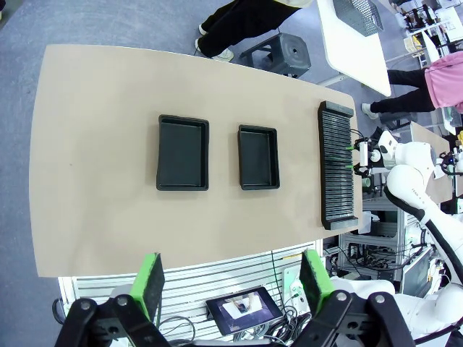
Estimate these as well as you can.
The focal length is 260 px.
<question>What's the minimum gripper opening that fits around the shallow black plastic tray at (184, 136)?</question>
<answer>Close to 13.2 cm.</answer>
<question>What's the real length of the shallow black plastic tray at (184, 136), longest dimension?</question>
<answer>It's about 18.9 cm long.</answer>
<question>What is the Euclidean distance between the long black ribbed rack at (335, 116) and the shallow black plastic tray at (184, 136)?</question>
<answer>Just about 61.9 cm.</answer>
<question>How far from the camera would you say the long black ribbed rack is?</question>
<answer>The depth is 96.1 cm.</answer>
